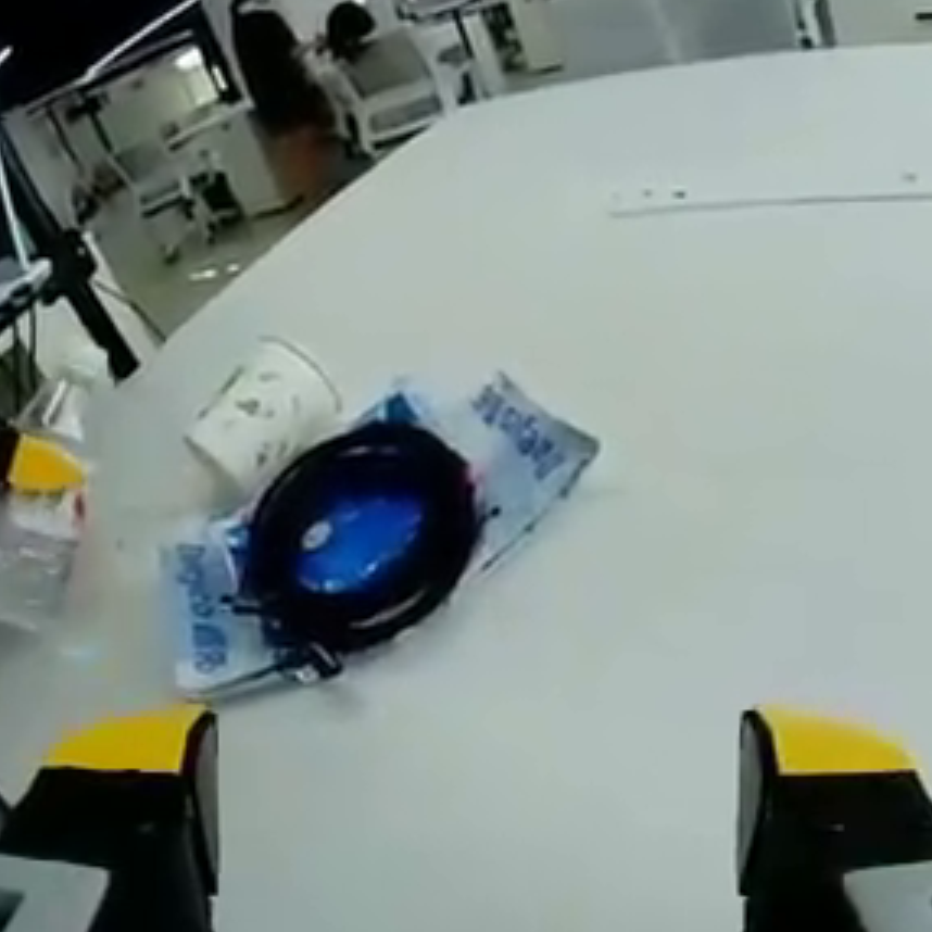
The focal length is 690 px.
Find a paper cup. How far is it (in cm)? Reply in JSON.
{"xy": [278, 405], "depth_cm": 38.6}
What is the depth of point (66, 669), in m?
0.326
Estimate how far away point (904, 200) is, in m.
0.423
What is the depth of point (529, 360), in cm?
41.8
